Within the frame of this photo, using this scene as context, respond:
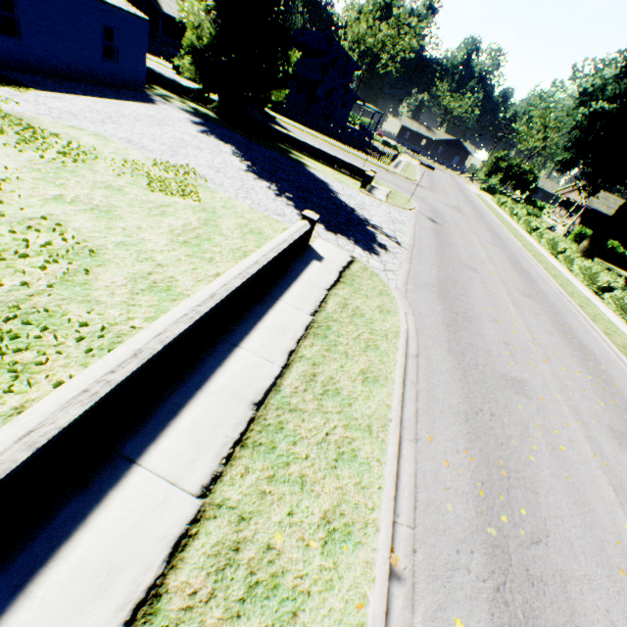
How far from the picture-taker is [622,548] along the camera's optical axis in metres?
4.89

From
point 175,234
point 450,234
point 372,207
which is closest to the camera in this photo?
point 175,234

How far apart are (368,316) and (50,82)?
17217 mm

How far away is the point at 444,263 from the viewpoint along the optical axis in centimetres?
1345

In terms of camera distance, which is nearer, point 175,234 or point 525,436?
point 525,436

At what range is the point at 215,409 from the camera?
4.14m

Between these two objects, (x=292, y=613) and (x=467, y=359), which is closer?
(x=292, y=613)

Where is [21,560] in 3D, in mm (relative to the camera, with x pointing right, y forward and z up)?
(-2337, 2506, -1977)

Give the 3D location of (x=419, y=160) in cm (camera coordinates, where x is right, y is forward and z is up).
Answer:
(2210, 6519, 3188)

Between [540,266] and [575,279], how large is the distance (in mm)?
3290

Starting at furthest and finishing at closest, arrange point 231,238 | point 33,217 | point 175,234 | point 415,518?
1. point 231,238
2. point 175,234
3. point 33,217
4. point 415,518

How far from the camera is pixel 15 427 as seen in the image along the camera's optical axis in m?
2.56

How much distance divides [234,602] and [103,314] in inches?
162

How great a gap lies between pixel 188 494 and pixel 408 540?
2.67 metres

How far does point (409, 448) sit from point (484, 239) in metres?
20.4

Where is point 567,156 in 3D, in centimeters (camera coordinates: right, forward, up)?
(2577, 3178, 1594)

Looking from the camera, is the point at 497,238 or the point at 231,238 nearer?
the point at 231,238

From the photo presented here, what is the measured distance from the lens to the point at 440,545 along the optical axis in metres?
3.92

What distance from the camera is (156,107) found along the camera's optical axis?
55.8 feet

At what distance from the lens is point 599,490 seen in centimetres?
573

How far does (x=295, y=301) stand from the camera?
22.5 feet

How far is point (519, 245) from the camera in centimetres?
2430

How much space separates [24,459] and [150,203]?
7289mm
